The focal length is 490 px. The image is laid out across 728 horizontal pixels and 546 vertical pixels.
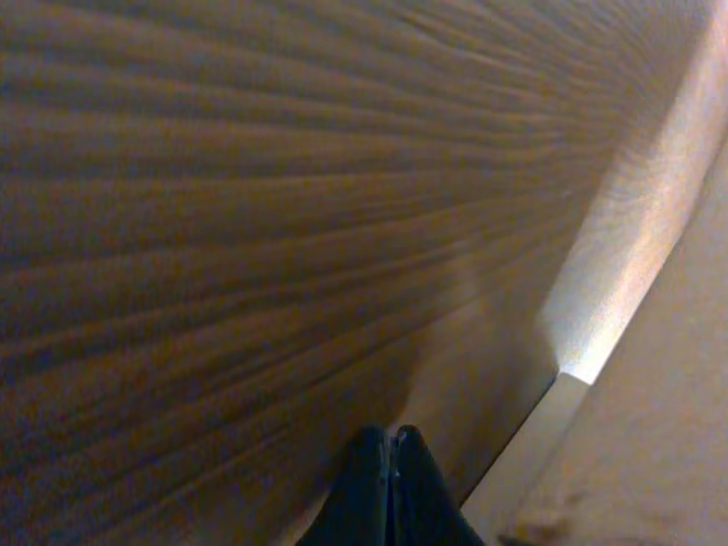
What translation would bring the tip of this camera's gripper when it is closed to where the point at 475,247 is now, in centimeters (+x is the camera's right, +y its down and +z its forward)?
(1.9, -3.9, 1.1)

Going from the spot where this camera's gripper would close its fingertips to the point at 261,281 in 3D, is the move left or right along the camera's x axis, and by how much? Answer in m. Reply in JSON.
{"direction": "left", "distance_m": 0.018}

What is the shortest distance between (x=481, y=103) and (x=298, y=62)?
0.145 feet

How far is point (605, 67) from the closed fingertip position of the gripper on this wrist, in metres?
0.117

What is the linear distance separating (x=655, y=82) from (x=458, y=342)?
0.150 metres

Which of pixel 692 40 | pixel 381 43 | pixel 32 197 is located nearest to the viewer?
pixel 32 197

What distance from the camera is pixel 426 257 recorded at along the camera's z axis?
0.091 metres

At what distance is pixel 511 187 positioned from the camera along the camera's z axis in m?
0.111

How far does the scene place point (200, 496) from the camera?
2.56 inches

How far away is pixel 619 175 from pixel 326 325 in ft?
0.579

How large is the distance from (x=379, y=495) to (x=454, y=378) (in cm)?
6.3

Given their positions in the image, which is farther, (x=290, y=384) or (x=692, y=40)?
(x=692, y=40)

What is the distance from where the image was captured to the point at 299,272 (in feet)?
0.210

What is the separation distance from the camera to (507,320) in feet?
0.477

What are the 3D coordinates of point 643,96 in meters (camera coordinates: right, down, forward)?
(0.108, -0.068, 0.182)

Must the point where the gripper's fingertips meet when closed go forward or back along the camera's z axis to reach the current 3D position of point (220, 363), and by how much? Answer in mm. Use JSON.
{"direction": "back", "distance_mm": 36}

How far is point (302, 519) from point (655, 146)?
24.8 cm

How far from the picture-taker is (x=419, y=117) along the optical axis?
0.237ft

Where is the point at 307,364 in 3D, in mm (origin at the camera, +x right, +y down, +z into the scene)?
(-8, 13, 73)

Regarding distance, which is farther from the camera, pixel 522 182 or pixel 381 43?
pixel 522 182

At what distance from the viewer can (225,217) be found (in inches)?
2.06

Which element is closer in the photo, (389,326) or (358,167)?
(358,167)

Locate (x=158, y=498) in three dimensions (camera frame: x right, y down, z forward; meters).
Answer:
(-0.024, 0.027, 0.059)

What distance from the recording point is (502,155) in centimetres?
10.1

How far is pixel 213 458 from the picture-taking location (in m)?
0.064

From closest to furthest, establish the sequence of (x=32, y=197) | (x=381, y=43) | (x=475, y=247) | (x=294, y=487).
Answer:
(x=32, y=197)
(x=381, y=43)
(x=294, y=487)
(x=475, y=247)

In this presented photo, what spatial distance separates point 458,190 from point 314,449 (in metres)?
0.053
